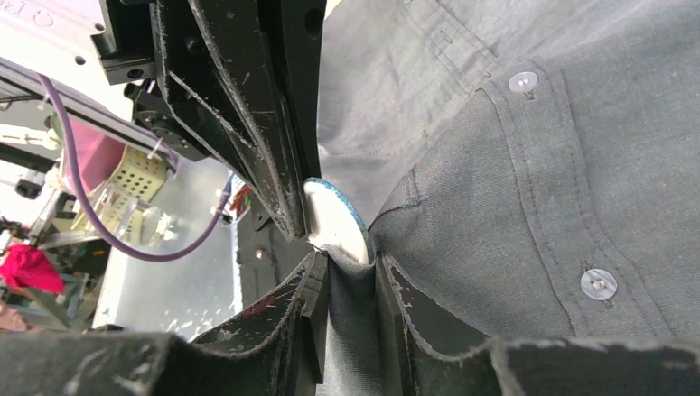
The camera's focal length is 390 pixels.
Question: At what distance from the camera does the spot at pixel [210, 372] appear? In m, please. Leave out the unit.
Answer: 0.043

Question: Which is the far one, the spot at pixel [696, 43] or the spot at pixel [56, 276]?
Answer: spot at pixel [56, 276]

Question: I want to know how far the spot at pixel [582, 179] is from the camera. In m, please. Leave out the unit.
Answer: 0.181

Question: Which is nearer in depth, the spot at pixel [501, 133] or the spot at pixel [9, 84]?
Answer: spot at pixel [501, 133]

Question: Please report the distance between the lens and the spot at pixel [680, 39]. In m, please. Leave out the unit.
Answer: 0.178

